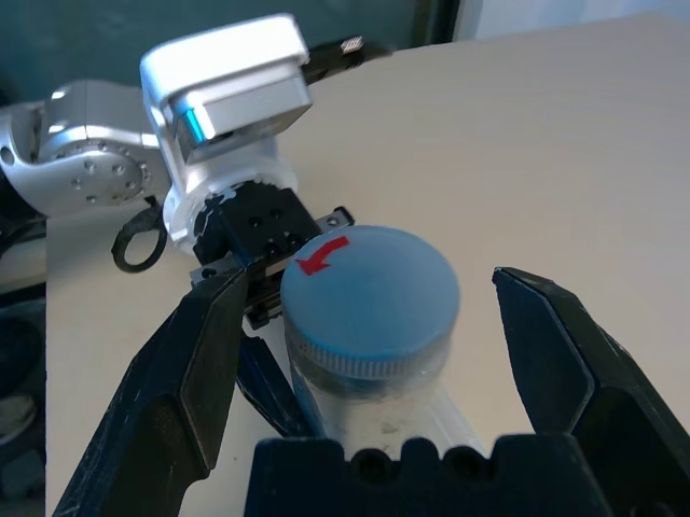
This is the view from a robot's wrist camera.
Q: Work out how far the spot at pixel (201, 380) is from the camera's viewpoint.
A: It's roughly 85 millimeters from the lens.
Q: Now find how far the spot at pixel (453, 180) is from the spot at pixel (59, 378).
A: Close to 416 millimeters.
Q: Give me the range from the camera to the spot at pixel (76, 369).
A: Approximately 297 millimeters.
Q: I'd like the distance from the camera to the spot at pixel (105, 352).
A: Close to 309 millimeters.
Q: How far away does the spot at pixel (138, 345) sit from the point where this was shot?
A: It's about 316 millimeters away.
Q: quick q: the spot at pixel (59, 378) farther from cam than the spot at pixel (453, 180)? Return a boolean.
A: False
